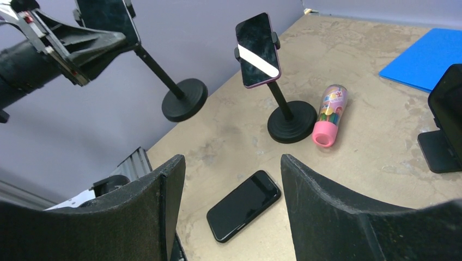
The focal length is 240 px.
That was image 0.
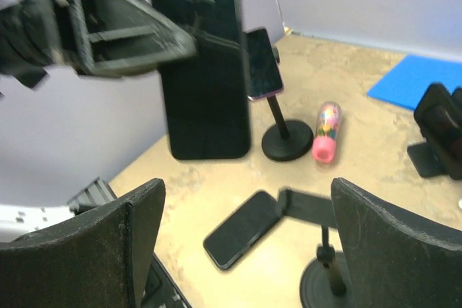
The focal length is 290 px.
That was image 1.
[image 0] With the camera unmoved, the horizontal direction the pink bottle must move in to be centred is left.
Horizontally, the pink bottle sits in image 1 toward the right.
